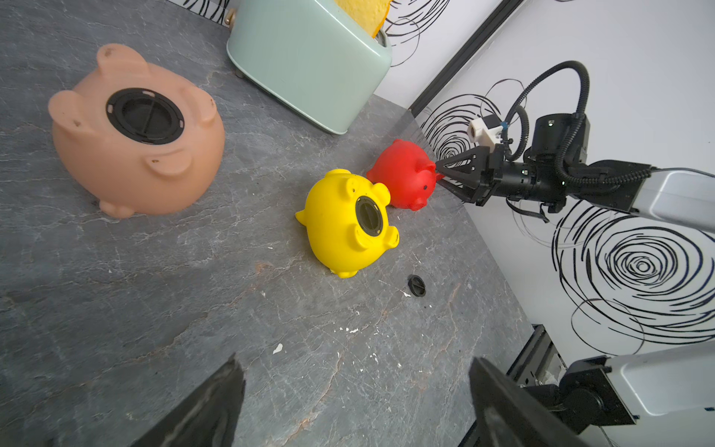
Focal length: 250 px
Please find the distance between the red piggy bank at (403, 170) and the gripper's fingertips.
~14.2 inches

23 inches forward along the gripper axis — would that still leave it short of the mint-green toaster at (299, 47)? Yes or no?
no

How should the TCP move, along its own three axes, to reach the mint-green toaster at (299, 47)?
3.2 inches to the left / 5.5 inches up / 14.5 inches forward

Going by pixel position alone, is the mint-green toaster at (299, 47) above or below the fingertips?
above

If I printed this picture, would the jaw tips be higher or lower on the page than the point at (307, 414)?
higher

